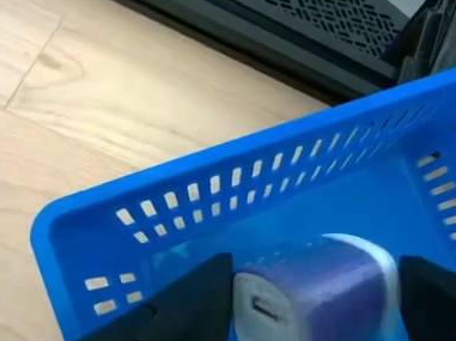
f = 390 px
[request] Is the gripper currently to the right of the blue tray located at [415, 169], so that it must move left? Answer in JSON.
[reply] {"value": false}
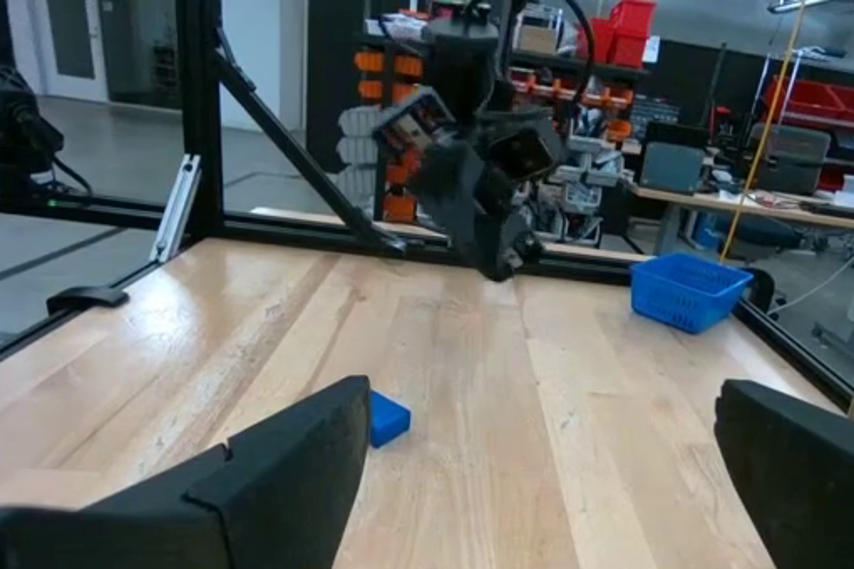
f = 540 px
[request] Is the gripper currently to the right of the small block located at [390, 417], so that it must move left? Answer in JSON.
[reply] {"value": true}
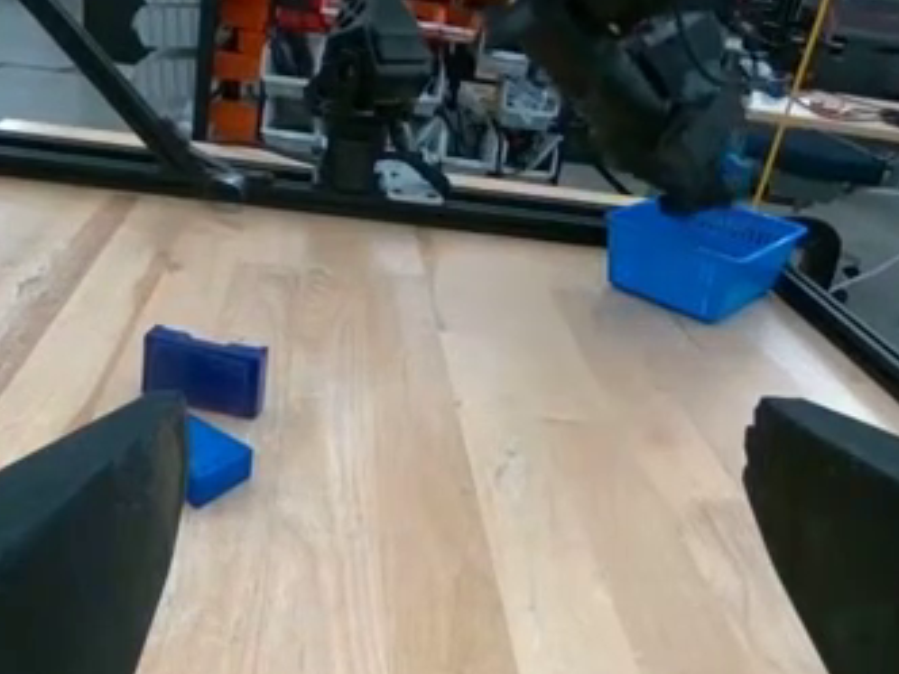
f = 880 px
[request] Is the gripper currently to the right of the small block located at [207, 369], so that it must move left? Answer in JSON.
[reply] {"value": true}
